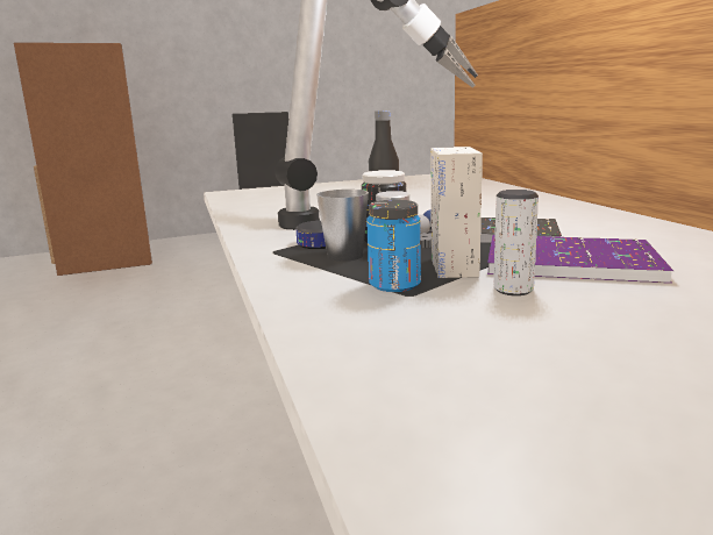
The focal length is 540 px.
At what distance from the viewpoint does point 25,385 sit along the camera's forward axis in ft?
6.352

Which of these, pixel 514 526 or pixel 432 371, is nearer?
pixel 514 526

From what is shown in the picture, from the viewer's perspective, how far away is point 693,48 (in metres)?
0.957

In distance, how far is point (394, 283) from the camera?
0.722 meters

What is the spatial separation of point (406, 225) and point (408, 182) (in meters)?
1.018

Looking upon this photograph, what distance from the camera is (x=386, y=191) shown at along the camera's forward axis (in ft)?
3.038

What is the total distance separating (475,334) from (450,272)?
189mm

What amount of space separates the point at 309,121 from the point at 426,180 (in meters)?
0.699

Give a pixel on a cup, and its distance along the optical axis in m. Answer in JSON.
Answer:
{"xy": [343, 222], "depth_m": 0.852}

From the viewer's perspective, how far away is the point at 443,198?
74.3cm

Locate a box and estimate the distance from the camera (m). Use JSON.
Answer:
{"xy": [456, 212], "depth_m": 0.749}

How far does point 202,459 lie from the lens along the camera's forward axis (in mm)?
1493

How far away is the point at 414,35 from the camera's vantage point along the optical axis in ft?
3.886

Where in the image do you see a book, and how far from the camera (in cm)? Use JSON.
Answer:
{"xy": [596, 259], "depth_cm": 77.3}

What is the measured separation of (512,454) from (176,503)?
116.9 centimetres

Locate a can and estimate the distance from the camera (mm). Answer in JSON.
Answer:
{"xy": [515, 241], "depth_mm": 679}

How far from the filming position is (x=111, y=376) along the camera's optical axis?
197.1 centimetres

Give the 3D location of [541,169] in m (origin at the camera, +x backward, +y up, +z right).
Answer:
(-1.427, 0.265, 0.498)

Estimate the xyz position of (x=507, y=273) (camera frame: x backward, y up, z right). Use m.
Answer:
(-0.696, -0.008, 0.197)

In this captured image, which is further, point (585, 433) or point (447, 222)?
point (447, 222)
